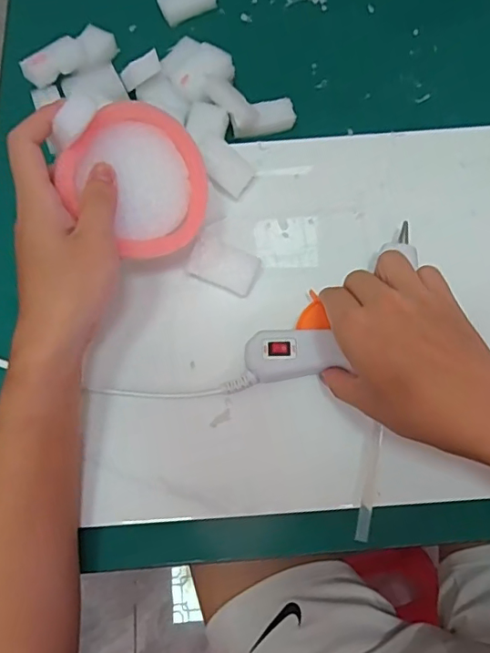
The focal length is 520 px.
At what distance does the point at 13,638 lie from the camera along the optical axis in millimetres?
274

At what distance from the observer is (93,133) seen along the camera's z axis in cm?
33.4

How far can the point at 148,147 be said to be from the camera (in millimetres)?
350

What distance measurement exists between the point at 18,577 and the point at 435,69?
0.524 m

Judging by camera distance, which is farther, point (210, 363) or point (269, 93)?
point (269, 93)

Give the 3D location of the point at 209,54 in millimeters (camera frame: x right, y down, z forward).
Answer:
(-31, -236, 458)

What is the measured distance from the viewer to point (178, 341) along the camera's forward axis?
380mm

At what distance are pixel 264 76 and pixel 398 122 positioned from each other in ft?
0.427

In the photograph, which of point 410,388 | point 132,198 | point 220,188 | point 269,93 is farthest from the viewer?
point 269,93

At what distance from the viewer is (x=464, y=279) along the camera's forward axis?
396 millimetres

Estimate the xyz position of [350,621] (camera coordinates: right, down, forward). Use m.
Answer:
(0.102, 0.286, 0.491)

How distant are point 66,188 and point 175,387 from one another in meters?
0.149

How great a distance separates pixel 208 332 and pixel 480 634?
391mm

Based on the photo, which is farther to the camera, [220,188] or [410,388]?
[220,188]

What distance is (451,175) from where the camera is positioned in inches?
16.88

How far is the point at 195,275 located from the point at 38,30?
31.5cm

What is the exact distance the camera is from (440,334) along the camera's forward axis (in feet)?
0.907

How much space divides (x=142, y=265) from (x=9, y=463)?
173mm

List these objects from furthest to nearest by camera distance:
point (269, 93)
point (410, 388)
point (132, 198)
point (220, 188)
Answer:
point (269, 93) → point (220, 188) → point (132, 198) → point (410, 388)

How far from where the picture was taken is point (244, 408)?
35.8 cm

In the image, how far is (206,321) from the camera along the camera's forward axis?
15.11 inches

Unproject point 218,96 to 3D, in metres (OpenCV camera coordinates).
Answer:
(-0.022, -0.191, 0.438)

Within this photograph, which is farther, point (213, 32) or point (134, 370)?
point (213, 32)
